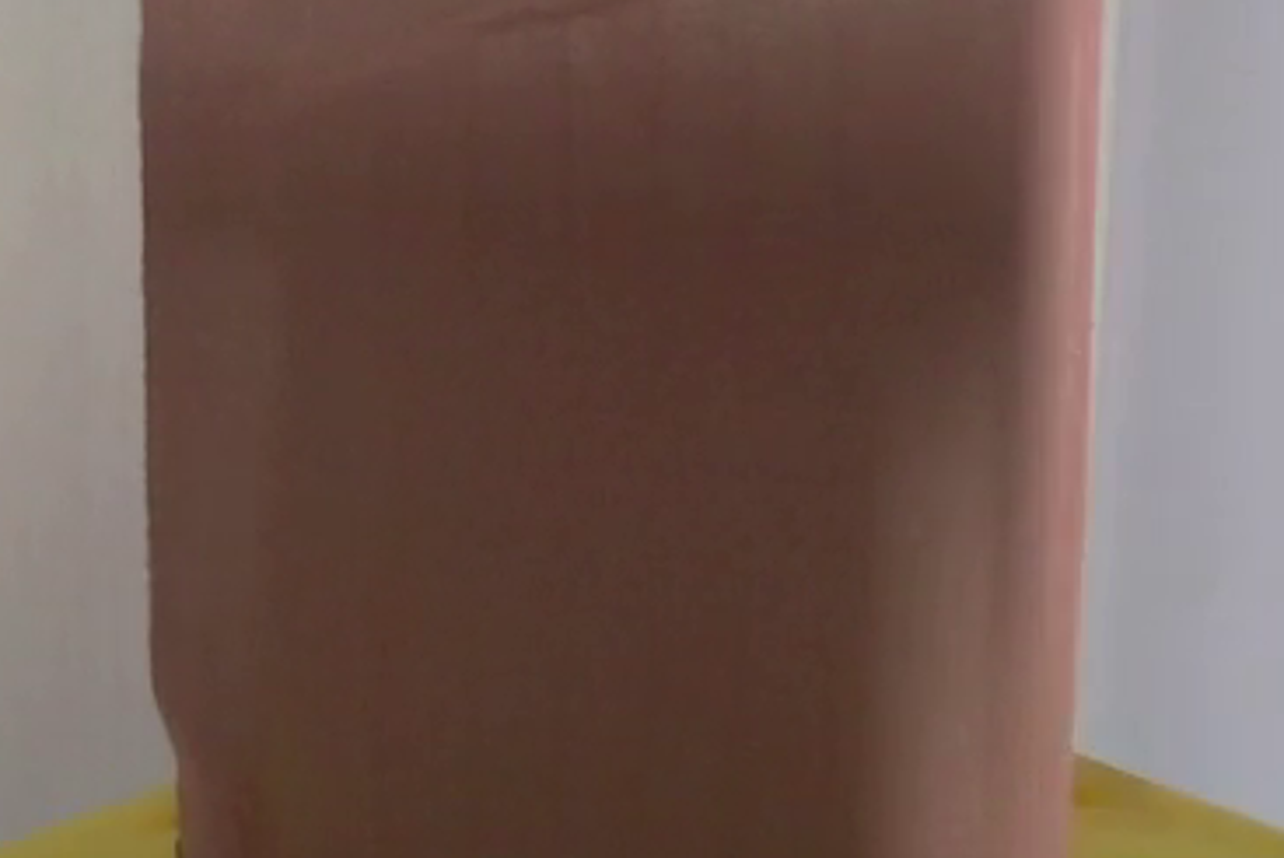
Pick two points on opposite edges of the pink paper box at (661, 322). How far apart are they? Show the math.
Real span ≈ 4.2 cm
Edge pixels: (145, 322), (1089, 322)
Span in the image = 1089 - 145 = 944 px
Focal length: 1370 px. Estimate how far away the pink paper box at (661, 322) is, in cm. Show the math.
Distance = focal length × real span / span in the image = 1370 × 4.2 / 944 = 6.1 cm
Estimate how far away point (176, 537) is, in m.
0.06
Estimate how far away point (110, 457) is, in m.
0.19
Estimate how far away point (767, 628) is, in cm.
6.1
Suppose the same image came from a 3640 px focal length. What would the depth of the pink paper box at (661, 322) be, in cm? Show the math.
Distance = focal length × real span / span in the image = 3640 × 4.2 / 944 = 16.2 cm
